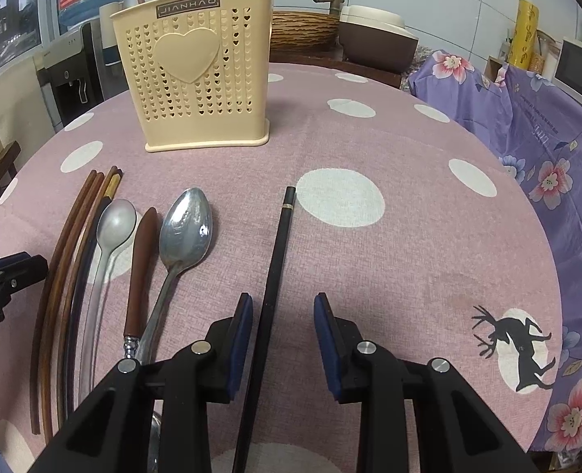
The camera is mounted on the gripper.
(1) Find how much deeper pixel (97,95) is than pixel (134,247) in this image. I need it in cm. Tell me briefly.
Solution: Something like 44.1 cm.
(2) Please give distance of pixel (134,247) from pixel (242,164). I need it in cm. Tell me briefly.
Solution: Roughly 11.8 cm in a straight line.
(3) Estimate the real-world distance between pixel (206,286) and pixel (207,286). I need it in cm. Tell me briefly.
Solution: roughly 0.1 cm
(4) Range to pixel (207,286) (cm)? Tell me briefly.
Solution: Looks like 13.7 cm.
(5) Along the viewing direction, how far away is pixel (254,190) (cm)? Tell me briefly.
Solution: 19.1 cm, roughly.
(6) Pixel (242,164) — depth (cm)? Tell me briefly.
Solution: Its depth is about 21.2 cm.
